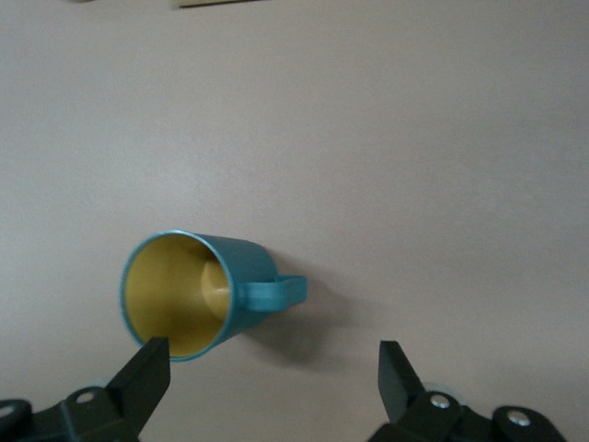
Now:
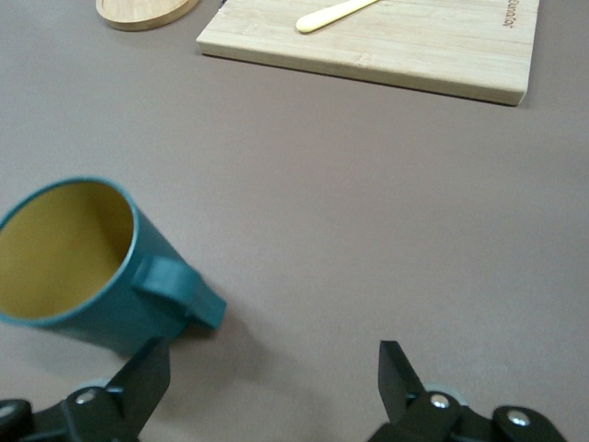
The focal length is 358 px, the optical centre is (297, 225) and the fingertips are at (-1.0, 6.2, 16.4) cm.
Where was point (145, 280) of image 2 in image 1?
[248, 304]
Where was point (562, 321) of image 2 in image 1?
out of view
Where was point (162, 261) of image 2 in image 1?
[255, 286]
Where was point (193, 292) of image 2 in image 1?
[286, 299]
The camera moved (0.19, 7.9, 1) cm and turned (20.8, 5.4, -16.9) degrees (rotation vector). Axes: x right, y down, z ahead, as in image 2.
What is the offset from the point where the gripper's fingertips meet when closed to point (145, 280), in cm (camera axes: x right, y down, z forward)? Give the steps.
Same point in image 1: (248, 304)
Lens distortion: small
Without the rotation = (248, 304) rotated by (-20.8, -5.4, 16.9) degrees = (156, 433)
Shift in y = 433 − 280 = 153 px
Pixels from centre = 433 − 225 = 208 px
Depth = (focal length × move down − pixels from centre × move ahead) / shift = (358 × 7.9 − 208 × 1) / 153 = (2828.2 − 208) / 153 = 2620.2 / 153 = 17.1 cm
Right of the camera = (x − centre x) × depth / focal length = (145 − 297) × 17.1 / 358 = -7.3 cm
Down from the camera = (y − centre y) × depth / focal length = (280 − 225) × 17.1 / 358 = 2.6 cm
From the fingertips = (right, down, depth) − fingertips = (-7.3, 2.6, 17.1) − (-1.0, 6.2, 16.4) = (-6.3, -3.6, 0.7) cm
Between the fingers? no
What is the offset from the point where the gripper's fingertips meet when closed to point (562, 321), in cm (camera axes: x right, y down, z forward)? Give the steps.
Same point in image 1: out of view, so can't triangulate
Depth by eye ≈ 22.2 cm
Right of the camera ≈ 16.7 cm
Down from the camera ≈ 6.1 cm
From the fingertips = (right, down, depth) − fingertips = (16.7, 6.1, 22.2) − (-1.0, 6.2, 16.4) = (17.7, -0.1, 5.8) cm
Between the fingers? no
